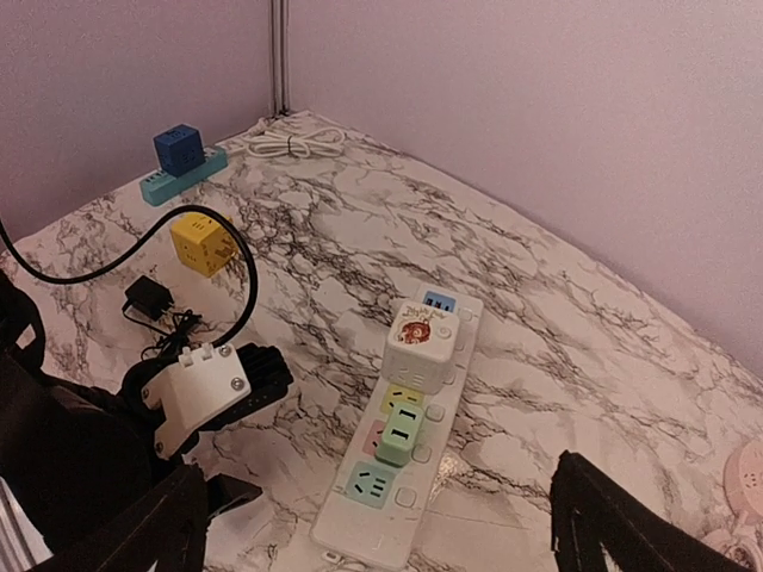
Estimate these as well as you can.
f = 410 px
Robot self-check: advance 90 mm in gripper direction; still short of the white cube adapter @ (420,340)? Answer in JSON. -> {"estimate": true}
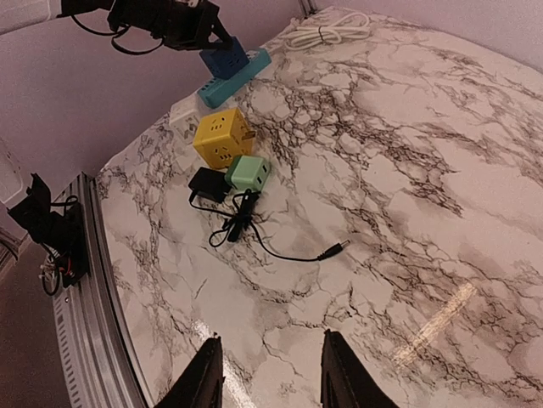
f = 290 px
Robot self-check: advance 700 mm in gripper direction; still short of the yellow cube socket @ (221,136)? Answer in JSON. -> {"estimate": false}
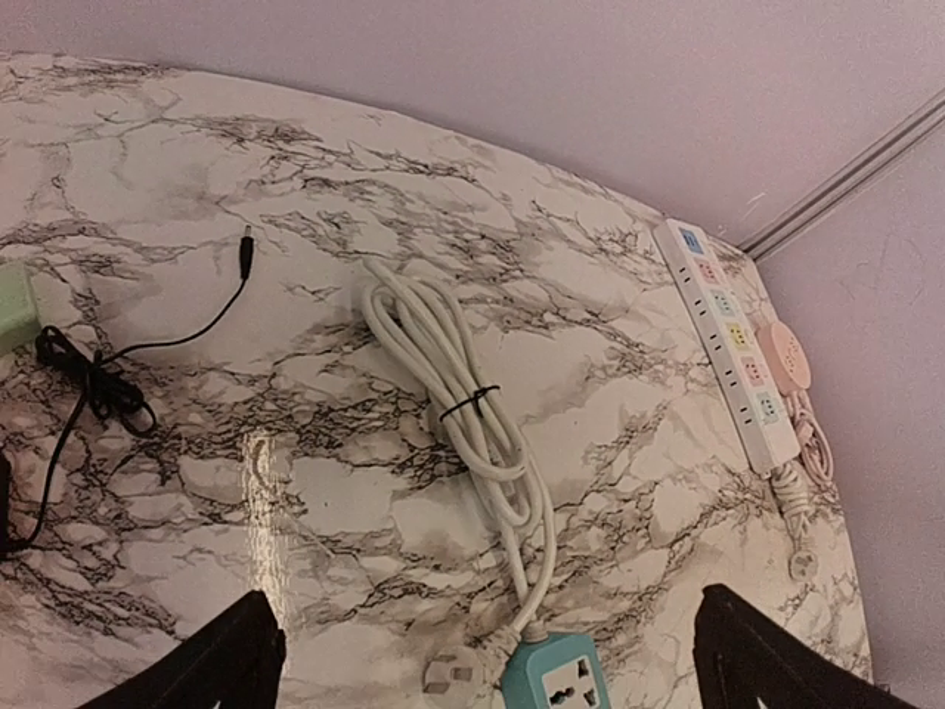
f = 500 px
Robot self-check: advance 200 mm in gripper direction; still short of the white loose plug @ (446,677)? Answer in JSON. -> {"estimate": false}
